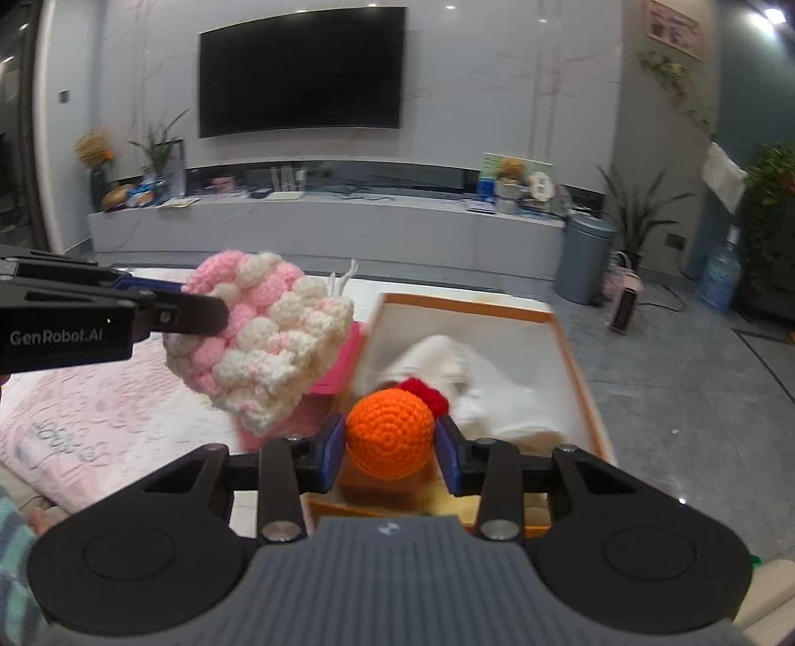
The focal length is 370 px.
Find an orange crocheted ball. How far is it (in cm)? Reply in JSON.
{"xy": [390, 433], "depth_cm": 12.6}
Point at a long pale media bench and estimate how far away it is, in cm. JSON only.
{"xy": [323, 219], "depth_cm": 178.7}
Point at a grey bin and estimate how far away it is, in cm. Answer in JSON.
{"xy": [582, 259], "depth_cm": 150.9}
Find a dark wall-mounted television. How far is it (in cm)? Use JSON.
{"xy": [301, 72], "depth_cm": 151.6}
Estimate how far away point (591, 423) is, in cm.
27.9
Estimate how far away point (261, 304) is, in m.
0.169
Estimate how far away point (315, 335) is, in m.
0.169
